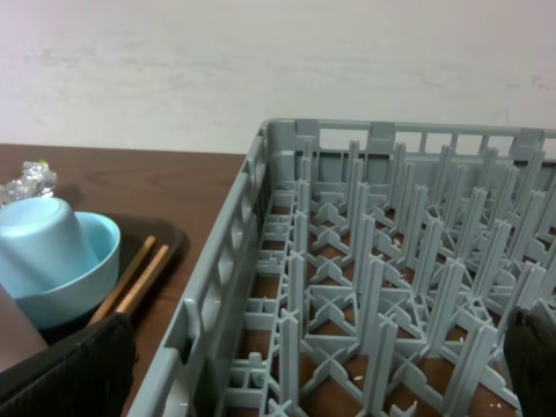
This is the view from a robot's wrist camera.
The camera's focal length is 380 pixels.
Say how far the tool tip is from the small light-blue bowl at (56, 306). Straight-line range from the fingertips to the small light-blue bowl at (56, 306): 0.269 metres.
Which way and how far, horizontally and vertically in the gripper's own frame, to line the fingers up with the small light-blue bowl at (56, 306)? To line the gripper up with the small light-blue bowl at (56, 306) in its own frame, it should move 0.193 metres left and 0.113 metres down.
